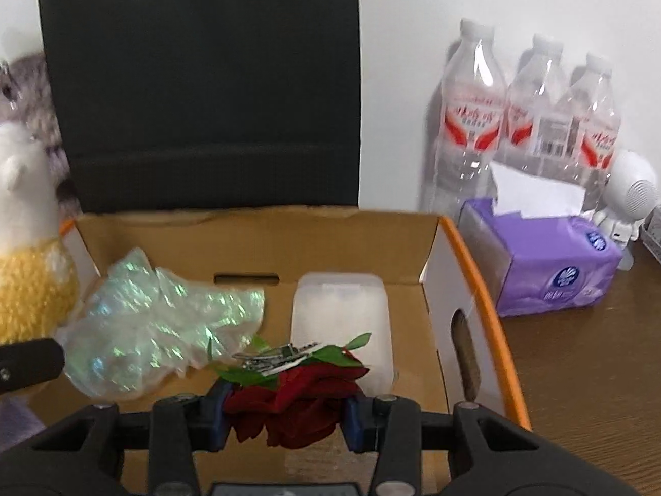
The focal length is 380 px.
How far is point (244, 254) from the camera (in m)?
0.316
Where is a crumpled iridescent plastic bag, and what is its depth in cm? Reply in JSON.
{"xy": [154, 326], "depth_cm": 24.1}
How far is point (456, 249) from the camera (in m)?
0.244
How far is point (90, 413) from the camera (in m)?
0.081
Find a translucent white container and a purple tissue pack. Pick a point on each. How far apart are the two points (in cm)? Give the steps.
Translucent white container: at (339, 321), depth ≈ 23.4 cm
Purple tissue pack: at (555, 271), depth ≈ 24.5 cm
Gap in the image plane ≈ 18.5 cm
Depth gap = 24.5 - 23.4 = 1.1 cm
Distance = sqrt(gap in the image plane^2 + depth gap^2) = sqrt(18.5^2 + 1.1^2) = 18.5 cm
